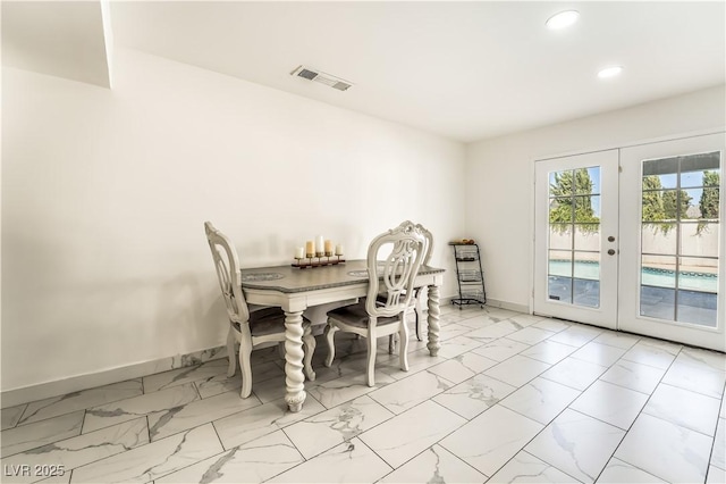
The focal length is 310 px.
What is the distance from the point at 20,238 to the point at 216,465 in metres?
1.95

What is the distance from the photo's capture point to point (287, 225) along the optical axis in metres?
3.09

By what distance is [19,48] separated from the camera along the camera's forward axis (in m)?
1.79

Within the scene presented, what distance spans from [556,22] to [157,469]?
11.0ft

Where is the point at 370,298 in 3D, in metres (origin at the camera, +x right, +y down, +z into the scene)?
(0.05, 0.40, 2.23)

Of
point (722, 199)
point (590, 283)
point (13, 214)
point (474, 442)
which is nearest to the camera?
point (474, 442)

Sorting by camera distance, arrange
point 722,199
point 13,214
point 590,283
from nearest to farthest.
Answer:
point 13,214 < point 722,199 < point 590,283

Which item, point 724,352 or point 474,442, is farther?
point 724,352

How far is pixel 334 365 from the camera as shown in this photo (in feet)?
8.75

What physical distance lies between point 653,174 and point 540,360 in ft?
7.66

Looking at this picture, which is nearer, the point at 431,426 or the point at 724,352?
the point at 431,426

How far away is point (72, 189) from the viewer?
217cm

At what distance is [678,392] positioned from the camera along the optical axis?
7.19ft

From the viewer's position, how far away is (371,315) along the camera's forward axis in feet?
7.52

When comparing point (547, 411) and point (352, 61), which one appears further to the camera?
point (352, 61)

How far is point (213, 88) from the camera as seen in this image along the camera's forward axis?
8.79 feet

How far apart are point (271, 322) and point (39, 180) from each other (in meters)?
1.80

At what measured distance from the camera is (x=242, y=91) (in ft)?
9.25

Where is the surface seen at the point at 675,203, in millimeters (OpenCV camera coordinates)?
(3116, -379, 3111)

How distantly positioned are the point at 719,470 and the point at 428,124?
12.3ft

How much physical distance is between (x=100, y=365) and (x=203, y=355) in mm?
683

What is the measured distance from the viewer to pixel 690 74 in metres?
2.66

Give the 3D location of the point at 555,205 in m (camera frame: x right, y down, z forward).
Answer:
(2.45, -0.47, 3.97)
